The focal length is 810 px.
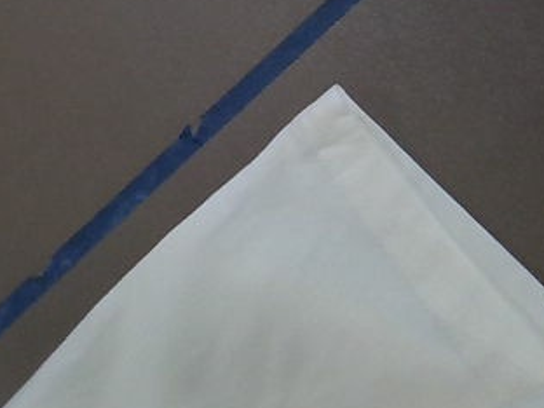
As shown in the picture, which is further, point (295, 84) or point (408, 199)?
point (295, 84)

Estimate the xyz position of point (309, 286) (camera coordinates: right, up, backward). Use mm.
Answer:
(12, -27, -267)

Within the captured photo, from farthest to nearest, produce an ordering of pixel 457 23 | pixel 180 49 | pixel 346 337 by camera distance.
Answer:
pixel 180 49 → pixel 457 23 → pixel 346 337

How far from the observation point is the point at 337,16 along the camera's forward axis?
0.298 m

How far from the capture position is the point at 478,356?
9.58 inches

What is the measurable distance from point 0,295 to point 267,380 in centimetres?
11.6

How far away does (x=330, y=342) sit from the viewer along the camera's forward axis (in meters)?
0.259

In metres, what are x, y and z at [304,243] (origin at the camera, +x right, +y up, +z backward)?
(0.011, -0.013, -0.271)

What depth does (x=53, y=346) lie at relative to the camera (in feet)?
0.970

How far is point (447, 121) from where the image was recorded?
272 mm

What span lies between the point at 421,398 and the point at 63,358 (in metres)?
0.126

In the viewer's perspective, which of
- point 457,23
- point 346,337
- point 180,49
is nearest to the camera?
point 346,337

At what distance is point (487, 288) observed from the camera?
0.248 meters

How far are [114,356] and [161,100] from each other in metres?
0.099

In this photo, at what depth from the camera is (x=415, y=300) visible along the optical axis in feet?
0.834

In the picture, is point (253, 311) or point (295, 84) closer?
point (253, 311)

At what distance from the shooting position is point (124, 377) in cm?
27.9

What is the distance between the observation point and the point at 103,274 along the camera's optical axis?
0.298 meters

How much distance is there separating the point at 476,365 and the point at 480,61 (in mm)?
102

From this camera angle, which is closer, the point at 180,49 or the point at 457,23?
the point at 457,23

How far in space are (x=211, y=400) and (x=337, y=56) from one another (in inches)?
5.04

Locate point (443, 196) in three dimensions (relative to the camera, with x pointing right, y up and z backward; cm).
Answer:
(5.5, 0.3, -26.2)

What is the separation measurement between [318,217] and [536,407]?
97 millimetres
